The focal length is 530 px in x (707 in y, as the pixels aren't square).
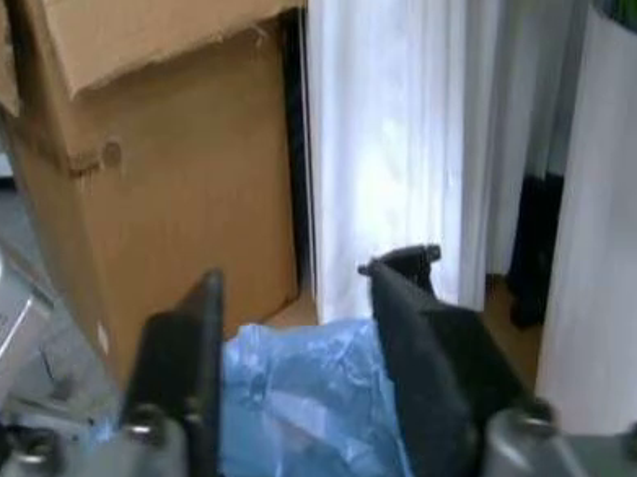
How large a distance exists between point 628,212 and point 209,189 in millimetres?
501

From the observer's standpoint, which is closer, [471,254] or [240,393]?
[240,393]

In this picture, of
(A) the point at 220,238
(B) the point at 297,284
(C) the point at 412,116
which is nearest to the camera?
(C) the point at 412,116

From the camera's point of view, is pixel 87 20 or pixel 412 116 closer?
pixel 87 20

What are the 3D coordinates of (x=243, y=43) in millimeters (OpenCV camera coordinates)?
(-105, -200, 741)

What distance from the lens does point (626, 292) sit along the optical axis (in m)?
0.494

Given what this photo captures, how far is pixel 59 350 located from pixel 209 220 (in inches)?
13.62

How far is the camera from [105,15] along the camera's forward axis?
0.559 m

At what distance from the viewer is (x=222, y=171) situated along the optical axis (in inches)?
30.30

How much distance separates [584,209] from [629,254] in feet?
0.203

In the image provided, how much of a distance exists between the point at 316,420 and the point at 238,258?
607 mm

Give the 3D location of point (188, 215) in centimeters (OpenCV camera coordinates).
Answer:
(-18.8, -2.4, 74.7)

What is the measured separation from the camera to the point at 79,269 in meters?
0.746

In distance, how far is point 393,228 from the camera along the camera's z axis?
0.725 metres

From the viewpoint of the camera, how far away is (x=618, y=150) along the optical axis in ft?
1.612

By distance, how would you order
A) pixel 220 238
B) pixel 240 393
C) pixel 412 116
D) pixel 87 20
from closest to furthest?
pixel 240 393
pixel 87 20
pixel 412 116
pixel 220 238

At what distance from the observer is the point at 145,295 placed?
2.391 feet

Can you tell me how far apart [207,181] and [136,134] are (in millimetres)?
125

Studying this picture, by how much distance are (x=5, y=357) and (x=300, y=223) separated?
775 millimetres

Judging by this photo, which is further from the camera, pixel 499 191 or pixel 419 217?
pixel 499 191

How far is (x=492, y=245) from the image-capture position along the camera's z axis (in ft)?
2.960

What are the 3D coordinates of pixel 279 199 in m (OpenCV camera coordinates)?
(-0.065, -0.046, 0.860)

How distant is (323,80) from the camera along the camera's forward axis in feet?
2.118
